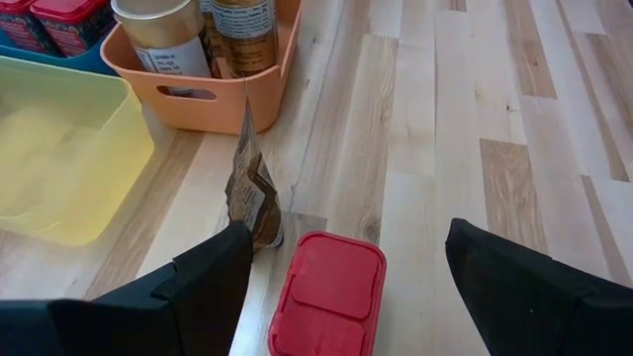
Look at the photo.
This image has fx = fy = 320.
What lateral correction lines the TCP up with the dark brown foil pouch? Should be 5 centimetres to the left.
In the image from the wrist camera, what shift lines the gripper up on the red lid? Jog 1 centimetre to the left and 5 centimetres down.
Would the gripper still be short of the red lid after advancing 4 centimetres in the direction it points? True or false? False
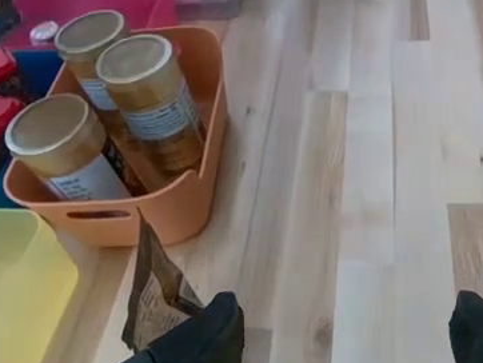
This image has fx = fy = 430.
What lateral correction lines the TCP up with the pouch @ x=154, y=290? Should be 10 centimetres to the left.
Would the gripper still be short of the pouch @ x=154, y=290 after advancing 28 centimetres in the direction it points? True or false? False
